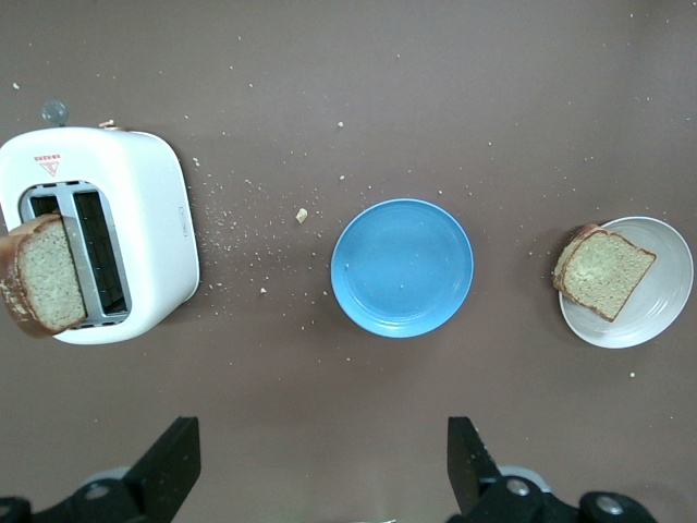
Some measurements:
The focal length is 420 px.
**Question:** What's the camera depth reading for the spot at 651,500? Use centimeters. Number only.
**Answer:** 72.2

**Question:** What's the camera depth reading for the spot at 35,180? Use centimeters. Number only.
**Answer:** 40.0

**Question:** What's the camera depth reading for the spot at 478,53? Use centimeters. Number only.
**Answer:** 54.2

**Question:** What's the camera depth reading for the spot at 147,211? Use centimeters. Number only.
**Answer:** 43.7

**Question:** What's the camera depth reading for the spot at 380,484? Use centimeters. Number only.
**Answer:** 69.1

